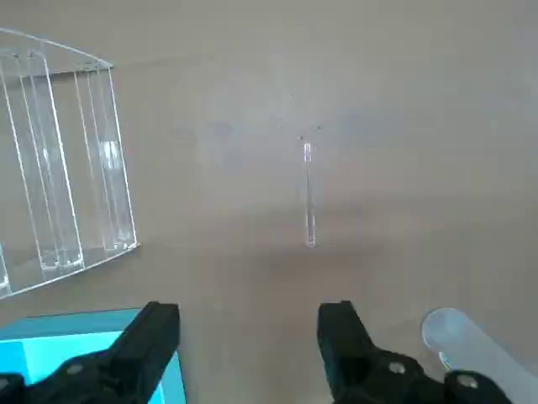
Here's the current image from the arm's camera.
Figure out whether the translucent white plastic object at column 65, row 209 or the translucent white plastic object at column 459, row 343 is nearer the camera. the translucent white plastic object at column 459, row 343
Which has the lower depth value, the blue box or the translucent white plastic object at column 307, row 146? the translucent white plastic object
